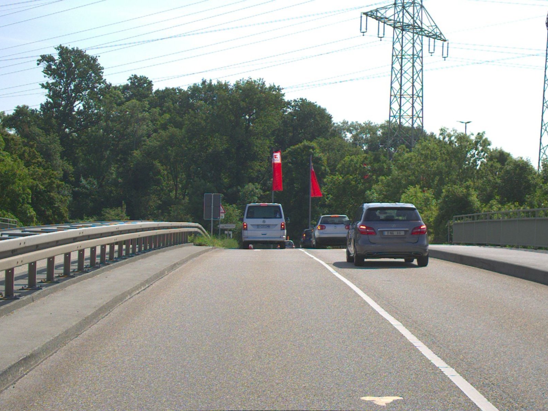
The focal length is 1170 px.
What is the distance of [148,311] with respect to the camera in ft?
49.1

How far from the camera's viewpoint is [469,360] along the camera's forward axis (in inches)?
419

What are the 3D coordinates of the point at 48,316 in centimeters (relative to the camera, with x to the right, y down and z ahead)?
(-244, 119, 1264)

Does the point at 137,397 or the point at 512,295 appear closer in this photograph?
the point at 137,397

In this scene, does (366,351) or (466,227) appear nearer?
(366,351)

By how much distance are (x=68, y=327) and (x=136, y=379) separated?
8.45 ft

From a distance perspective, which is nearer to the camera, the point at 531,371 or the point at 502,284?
the point at 531,371

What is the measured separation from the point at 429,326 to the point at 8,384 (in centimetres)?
613

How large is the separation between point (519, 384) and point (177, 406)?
282 cm

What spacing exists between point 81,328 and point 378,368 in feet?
11.5

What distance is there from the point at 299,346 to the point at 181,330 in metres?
1.82

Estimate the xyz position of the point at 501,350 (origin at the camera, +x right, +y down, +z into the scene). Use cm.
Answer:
(223, 141, 1151)

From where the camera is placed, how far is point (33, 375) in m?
9.59

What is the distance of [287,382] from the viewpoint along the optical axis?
9.34m

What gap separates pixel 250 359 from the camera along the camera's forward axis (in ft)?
34.7

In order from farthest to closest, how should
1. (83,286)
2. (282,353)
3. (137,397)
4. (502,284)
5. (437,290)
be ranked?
(502,284)
(437,290)
(83,286)
(282,353)
(137,397)

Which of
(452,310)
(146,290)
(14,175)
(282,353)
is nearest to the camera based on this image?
(282,353)

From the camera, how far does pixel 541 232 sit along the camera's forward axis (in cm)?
3559

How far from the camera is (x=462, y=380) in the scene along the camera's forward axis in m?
9.49

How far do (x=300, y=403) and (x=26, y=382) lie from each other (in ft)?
7.44

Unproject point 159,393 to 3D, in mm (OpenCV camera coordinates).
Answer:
(-859, 1397, 8806)

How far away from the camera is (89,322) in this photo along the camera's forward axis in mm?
12607

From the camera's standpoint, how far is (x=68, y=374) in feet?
31.6
